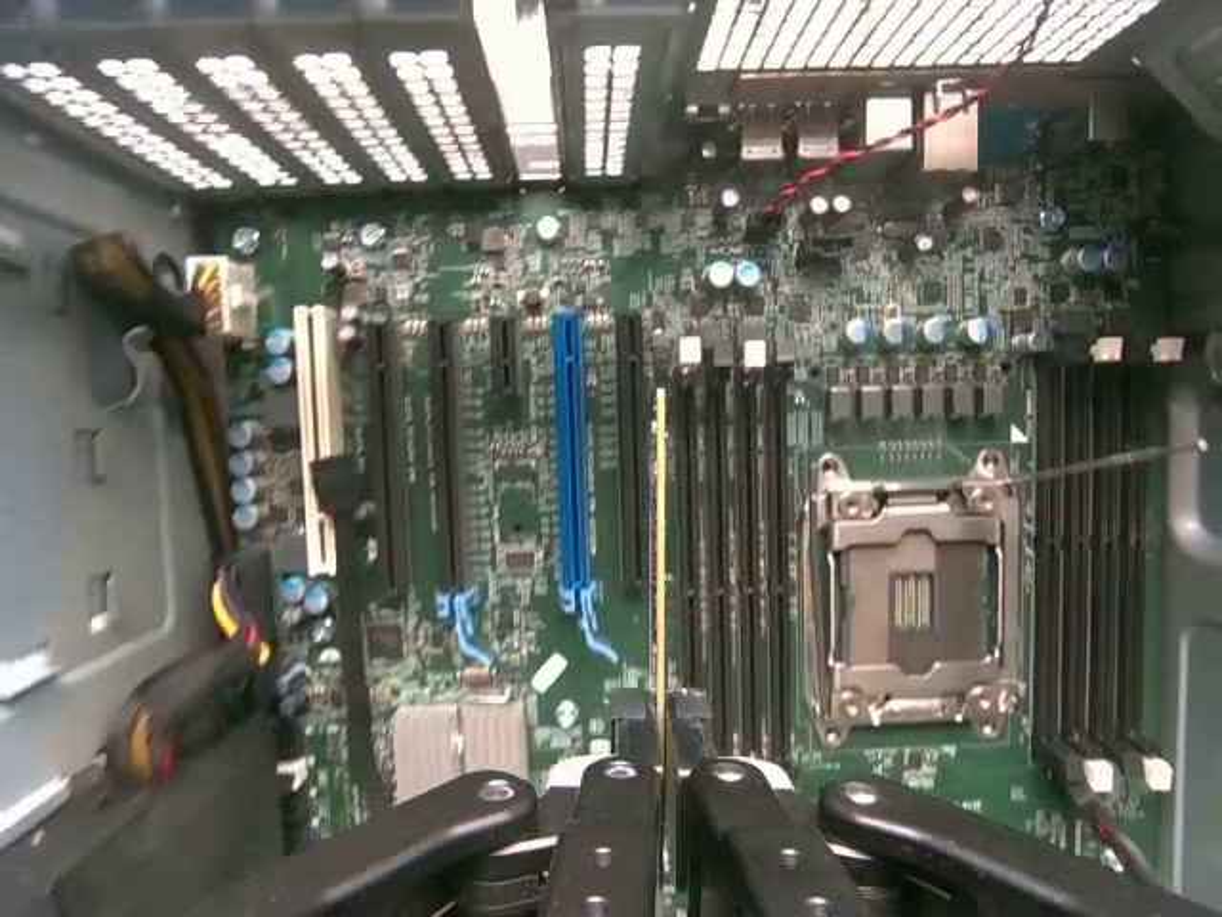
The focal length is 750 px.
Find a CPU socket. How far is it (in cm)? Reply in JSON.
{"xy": [909, 562], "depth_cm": 25.8}
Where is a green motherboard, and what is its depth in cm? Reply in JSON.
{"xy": [808, 339], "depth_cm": 25.6}
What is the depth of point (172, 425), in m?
0.234
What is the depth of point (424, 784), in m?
0.252
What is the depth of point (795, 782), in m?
0.265
